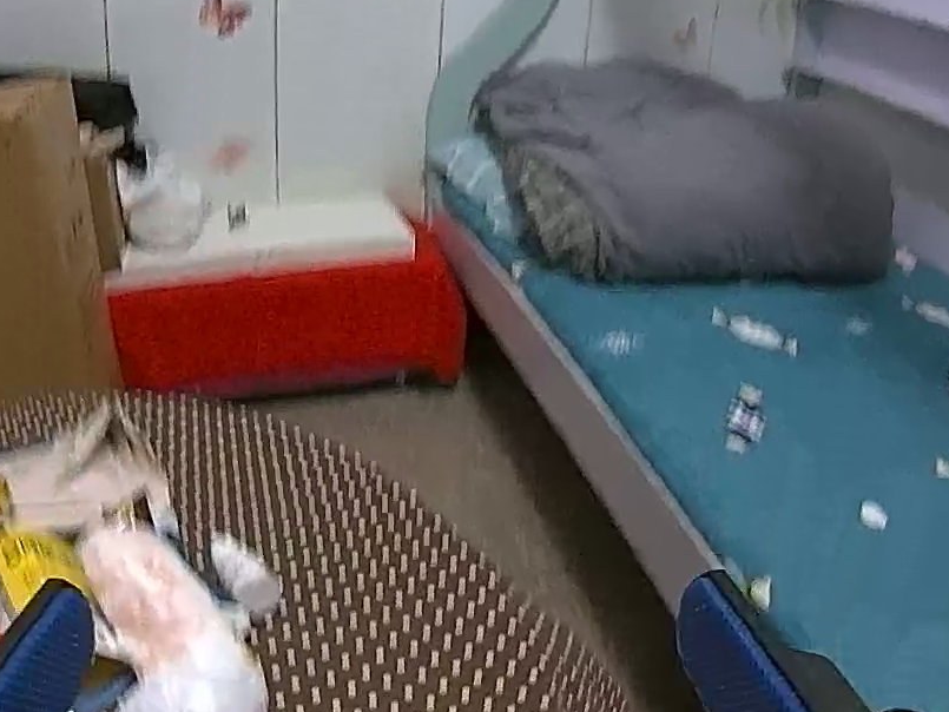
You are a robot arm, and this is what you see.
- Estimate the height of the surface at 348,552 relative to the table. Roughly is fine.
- About 0 cm
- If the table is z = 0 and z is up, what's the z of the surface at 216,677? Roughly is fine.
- About 3 cm
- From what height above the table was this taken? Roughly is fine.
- About 30 cm
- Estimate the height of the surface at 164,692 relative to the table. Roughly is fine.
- About 3 cm
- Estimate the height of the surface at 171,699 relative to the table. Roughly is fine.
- About 3 cm
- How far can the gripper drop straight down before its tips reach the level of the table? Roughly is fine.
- About 20 cm
